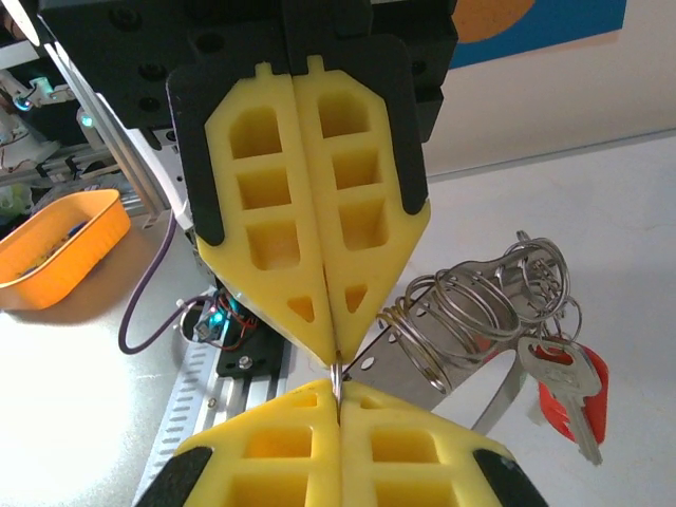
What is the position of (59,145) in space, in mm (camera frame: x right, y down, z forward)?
(-788, -309, 1172)

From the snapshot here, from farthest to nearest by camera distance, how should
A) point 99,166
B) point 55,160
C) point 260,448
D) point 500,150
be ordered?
point 55,160 → point 99,166 → point 500,150 → point 260,448

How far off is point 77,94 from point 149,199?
0.20 meters

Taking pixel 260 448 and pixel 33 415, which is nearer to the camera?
pixel 260 448

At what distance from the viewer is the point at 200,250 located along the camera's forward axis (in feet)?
0.28

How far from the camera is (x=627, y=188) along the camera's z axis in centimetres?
51.6

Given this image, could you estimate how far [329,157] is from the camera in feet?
0.29

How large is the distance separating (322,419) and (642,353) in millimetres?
386

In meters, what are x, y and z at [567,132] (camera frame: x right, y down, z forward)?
(0.388, -0.203, 0.690)

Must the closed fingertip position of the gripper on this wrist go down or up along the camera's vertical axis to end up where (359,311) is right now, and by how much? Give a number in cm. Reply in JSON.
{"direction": "up", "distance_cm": 2.1}

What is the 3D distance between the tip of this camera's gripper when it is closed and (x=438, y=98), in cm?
9.9

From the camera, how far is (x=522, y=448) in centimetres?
31.5

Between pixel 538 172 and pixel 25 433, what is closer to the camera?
pixel 25 433

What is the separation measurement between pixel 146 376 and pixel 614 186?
0.61 meters

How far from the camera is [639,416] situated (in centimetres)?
31.2

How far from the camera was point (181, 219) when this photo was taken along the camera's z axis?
38.9 cm

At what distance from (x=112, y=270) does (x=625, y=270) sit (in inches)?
27.13

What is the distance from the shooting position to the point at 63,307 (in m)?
0.61

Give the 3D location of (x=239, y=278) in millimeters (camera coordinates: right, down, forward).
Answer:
(-20, 5, 85)

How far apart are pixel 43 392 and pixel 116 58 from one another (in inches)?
20.63

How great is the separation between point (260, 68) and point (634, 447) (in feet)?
1.19

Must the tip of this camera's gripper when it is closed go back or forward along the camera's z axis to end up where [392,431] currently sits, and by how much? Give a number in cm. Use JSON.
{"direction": "back", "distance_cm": 2.3}

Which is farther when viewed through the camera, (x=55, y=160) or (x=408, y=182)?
(x=55, y=160)

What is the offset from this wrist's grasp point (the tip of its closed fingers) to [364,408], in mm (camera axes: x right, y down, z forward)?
(4, -4, -14)

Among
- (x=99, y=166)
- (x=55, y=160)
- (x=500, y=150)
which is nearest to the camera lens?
(x=500, y=150)

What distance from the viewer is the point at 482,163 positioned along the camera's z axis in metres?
0.73

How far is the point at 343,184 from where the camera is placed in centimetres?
9.4
